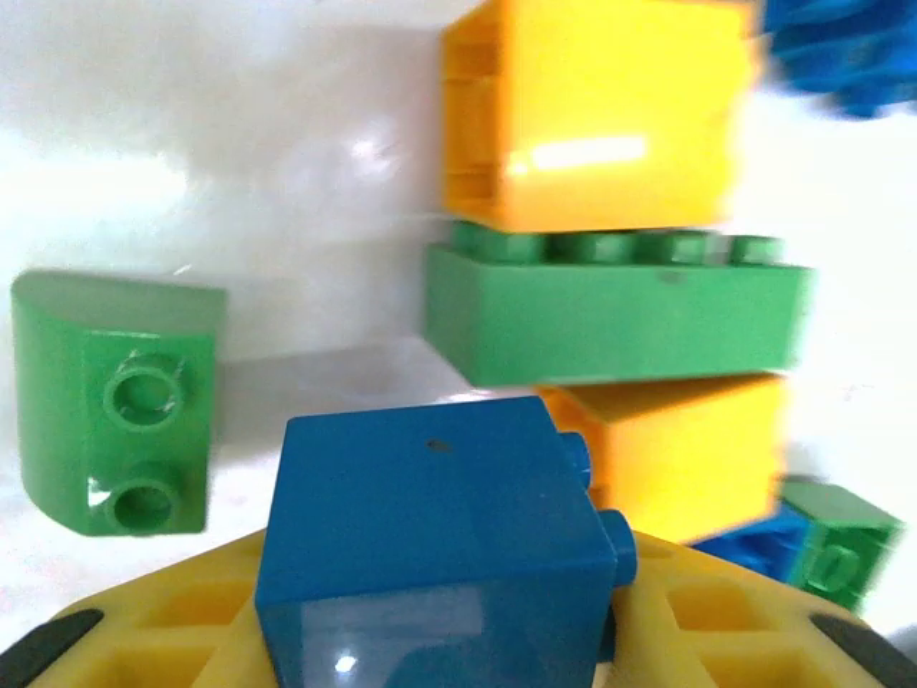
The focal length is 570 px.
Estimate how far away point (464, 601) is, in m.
0.062
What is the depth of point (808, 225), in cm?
13.6
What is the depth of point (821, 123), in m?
0.128
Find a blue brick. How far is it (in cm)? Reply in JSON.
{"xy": [440, 551], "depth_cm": 6.3}
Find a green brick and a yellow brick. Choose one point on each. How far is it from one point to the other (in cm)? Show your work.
Green brick: at (635, 307), depth: about 9.1 cm
Yellow brick: at (685, 452), depth: about 10.4 cm
Offset across the image: about 2.9 cm
Depth offset = 10.4 - 9.1 = 1.3 cm
Total distance = sqrt(offset across the image^2 + depth offset^2) = sqrt(2.9^2 + 1.3^2) = 3.2 cm
